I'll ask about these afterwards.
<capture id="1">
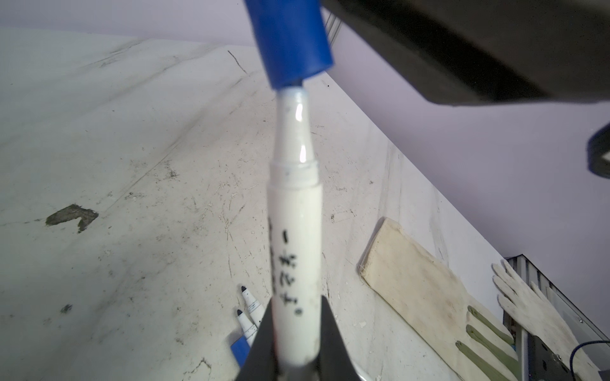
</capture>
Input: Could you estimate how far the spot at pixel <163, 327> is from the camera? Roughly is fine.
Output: Around 18 cm.
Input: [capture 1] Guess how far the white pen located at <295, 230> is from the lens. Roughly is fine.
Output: Somewhere near 5 cm.
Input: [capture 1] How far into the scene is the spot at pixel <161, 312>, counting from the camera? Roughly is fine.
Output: Estimated at 18 cm.
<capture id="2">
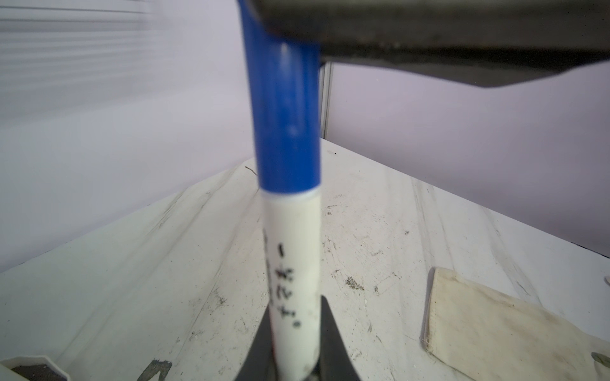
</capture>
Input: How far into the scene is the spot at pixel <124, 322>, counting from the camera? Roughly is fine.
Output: Maybe 26 cm.
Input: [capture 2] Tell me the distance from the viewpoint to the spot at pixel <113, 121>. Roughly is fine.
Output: Depth: 34 cm.
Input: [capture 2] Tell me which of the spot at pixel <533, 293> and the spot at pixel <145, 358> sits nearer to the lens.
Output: The spot at pixel <145, 358> is nearer.
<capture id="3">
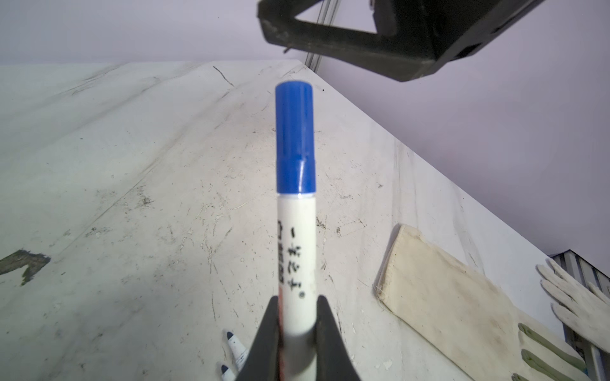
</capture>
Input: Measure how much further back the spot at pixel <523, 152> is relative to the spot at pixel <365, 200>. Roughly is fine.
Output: Roughly 9 cm.
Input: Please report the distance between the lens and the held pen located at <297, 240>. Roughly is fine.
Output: 6 cm.
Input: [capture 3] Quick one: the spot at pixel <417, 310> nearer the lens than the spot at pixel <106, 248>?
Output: No
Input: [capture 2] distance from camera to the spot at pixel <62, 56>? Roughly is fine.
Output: Maybe 28 cm.
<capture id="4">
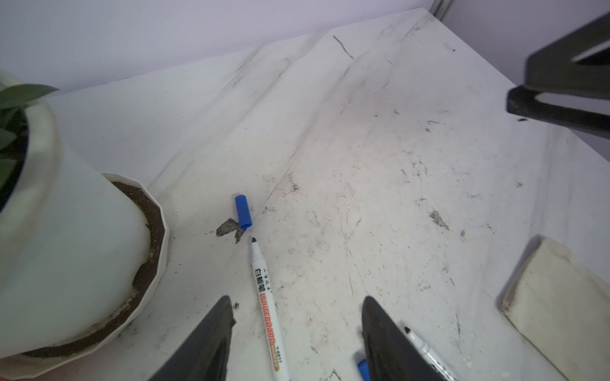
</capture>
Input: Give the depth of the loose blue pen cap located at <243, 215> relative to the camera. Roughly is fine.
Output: Around 24 cm.
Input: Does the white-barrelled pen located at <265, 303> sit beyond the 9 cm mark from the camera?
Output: Yes
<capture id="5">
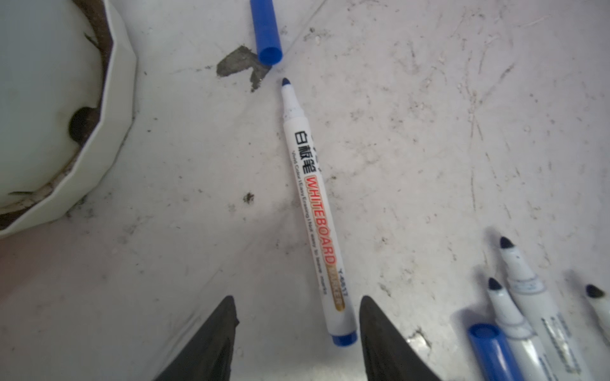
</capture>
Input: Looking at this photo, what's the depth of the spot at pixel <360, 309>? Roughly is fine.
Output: I'd estimate 9 cm.
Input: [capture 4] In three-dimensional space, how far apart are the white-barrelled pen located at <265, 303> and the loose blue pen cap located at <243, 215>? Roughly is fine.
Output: Looks like 9 cm.
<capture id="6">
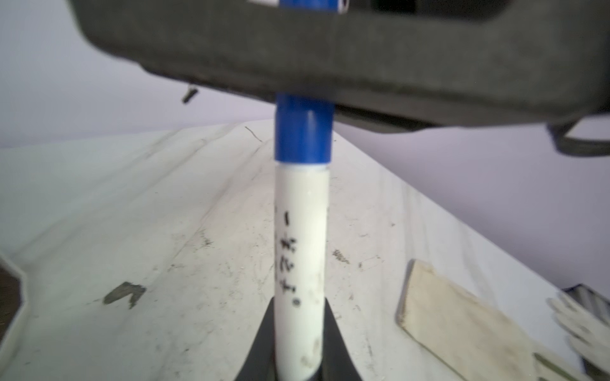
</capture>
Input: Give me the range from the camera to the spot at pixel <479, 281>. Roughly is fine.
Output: Around 35 cm.
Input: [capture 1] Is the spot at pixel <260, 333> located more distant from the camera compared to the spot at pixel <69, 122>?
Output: No
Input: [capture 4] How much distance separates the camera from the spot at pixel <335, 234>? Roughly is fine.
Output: Depth: 25 cm.
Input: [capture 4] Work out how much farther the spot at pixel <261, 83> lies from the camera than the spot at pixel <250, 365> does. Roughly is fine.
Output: About 15 cm further away.
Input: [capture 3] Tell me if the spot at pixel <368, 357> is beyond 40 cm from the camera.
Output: No
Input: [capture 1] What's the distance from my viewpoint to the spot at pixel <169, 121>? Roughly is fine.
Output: I'd say 29 cm.
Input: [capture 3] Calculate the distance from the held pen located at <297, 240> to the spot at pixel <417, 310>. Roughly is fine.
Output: They're about 24 cm apart.
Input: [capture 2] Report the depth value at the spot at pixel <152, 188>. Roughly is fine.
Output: Roughly 42 cm from the viewpoint.
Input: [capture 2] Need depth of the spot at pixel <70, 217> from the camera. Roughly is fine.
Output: That's 34 cm.
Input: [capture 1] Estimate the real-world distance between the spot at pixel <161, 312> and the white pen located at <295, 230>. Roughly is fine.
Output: Around 19 cm, point to point.
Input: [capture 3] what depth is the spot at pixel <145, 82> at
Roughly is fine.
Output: 33 cm from the camera.
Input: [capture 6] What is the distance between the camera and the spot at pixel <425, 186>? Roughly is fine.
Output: The depth is 59 cm.
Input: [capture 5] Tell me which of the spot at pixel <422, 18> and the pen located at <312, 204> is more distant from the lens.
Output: The more distant is the spot at pixel <422, 18>.
